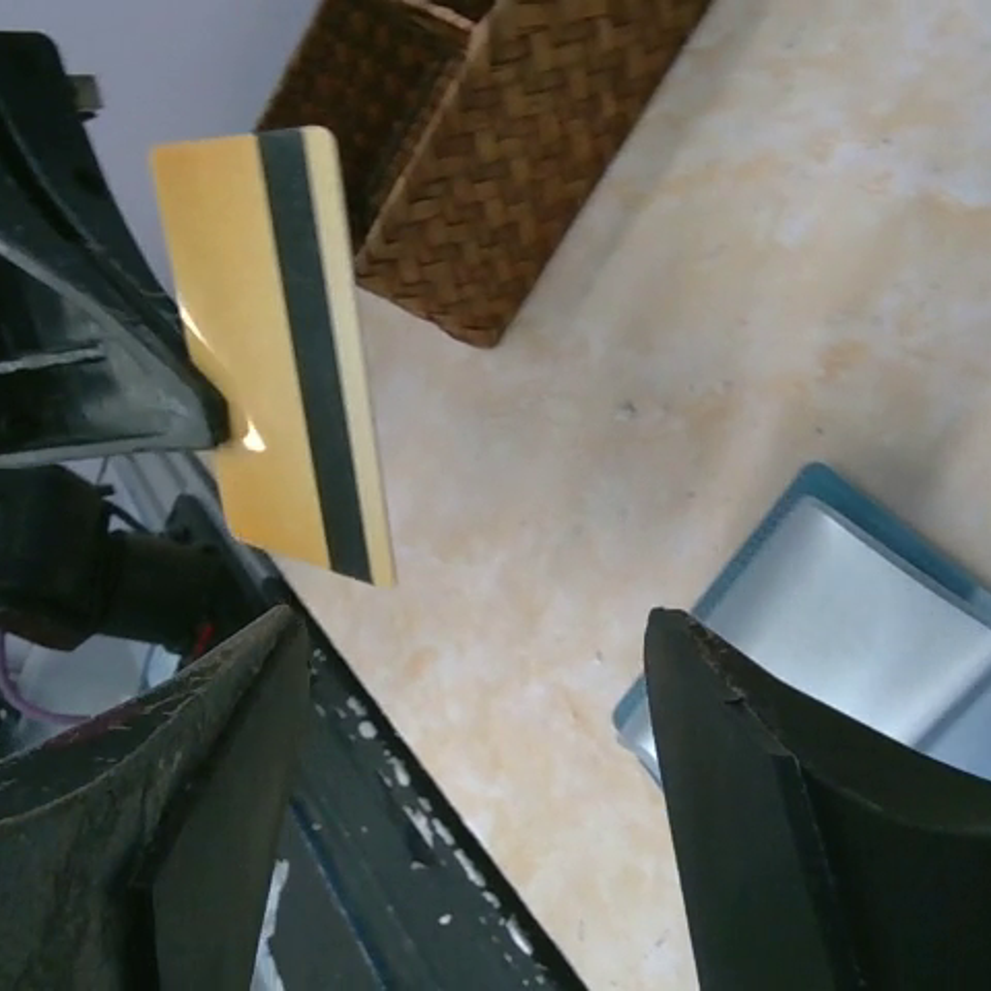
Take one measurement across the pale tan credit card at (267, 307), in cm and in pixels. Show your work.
Physical span ≈ 8.2 cm
Endpoints: (241, 137), (307, 560)
Span in the image = √((307 − 241)² + (560 − 137)²) = 428 px
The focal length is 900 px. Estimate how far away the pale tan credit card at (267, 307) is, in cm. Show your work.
Depth = focal length × physical span ÷ span in the image = 900 × 8.2 ÷ 428 = 17.2 cm
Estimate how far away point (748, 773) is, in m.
0.094
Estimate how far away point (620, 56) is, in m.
0.346
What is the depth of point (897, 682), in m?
0.219
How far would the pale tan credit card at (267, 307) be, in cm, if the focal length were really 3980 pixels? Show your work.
Depth = focal length × physical span ÷ span in the image = 3980 × 8.2 ÷ 428 = 76.3 cm
